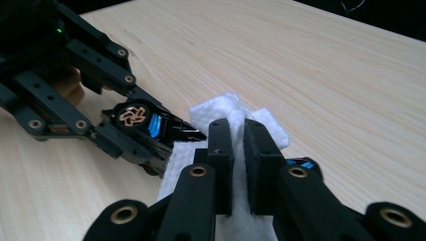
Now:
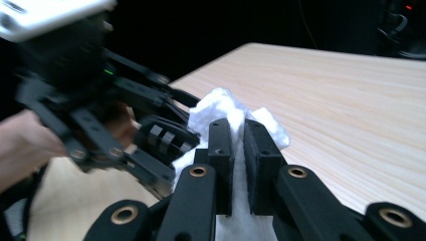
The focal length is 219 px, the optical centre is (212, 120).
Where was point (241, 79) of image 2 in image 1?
[206, 15]
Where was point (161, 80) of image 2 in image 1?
moved
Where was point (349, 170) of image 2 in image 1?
[313, 128]
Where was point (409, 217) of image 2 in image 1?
on the gripper
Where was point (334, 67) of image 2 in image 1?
[308, 21]
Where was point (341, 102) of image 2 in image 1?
[312, 58]
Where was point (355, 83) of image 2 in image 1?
[327, 41]
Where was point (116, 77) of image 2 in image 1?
moved
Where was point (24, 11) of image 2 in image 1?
out of view
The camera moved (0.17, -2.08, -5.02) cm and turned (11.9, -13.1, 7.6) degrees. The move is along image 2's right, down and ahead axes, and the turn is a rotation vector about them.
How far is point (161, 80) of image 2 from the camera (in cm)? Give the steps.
Match in image 1: it moved, so can't triangulate
Estimated depth ≈ 17.7 cm
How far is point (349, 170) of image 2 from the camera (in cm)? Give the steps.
Match in image 1: (313, 128)
Lens distortion: small
With the camera's turn undone = (313, 128) rotated by (-11.9, 13.1, -7.6) degrees = (390, 160)
Disparity in x = 390 - 349 = 41 px
Pixels from centre = 390 - 212 = 178 px
Depth = (focal length · move right - pixels from centre · move ahead) / disparity = (219 · 0.17 - 178 · (-5.02)) / 41 = (37.23 - (-893.56)) / 41 = 930.79 / 41 = 22.7 cm
